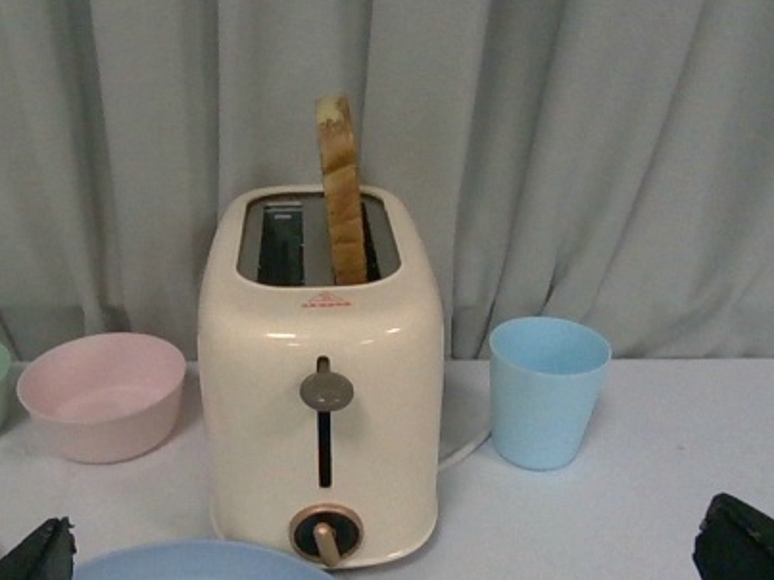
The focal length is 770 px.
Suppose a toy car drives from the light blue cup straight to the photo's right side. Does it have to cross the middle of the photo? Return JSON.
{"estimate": "no"}
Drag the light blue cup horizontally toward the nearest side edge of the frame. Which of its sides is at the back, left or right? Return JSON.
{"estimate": "left"}
